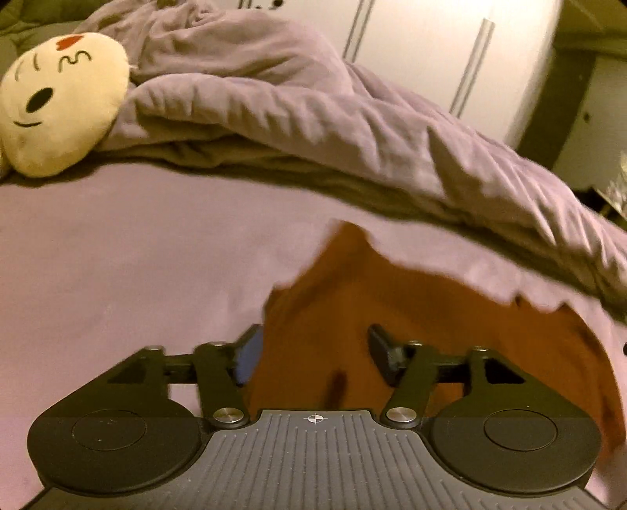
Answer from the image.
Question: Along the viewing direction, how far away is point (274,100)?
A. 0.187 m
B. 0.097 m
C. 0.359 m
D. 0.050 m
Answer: C. 0.359 m

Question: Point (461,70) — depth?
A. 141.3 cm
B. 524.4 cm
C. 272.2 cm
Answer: A. 141.3 cm

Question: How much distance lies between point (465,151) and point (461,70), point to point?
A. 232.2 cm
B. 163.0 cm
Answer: B. 163.0 cm

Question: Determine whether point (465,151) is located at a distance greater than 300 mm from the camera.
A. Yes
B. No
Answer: A. Yes

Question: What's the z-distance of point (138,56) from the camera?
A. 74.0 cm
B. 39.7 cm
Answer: B. 39.7 cm

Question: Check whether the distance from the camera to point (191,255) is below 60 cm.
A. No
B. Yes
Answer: B. Yes

